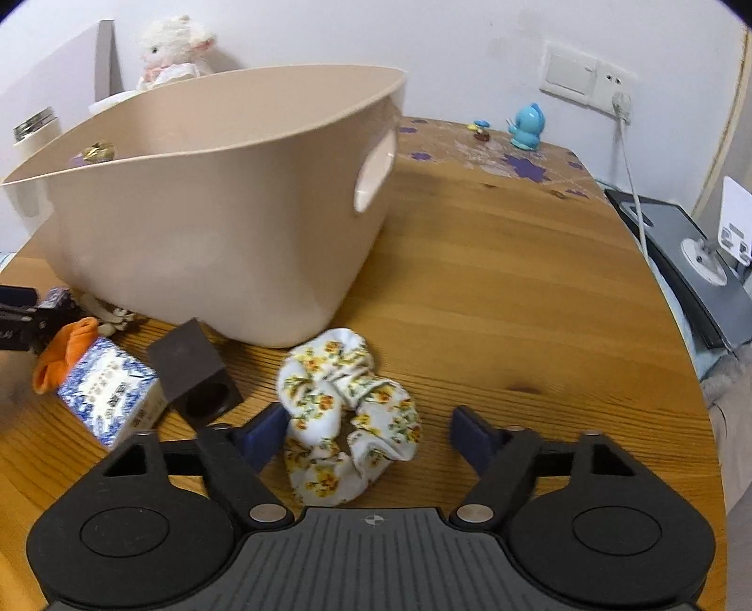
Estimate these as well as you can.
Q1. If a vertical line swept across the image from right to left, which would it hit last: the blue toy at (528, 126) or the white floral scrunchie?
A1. the white floral scrunchie

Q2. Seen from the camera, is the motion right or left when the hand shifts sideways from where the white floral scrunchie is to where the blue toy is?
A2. right

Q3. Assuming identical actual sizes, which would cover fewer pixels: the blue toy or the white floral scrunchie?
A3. the blue toy

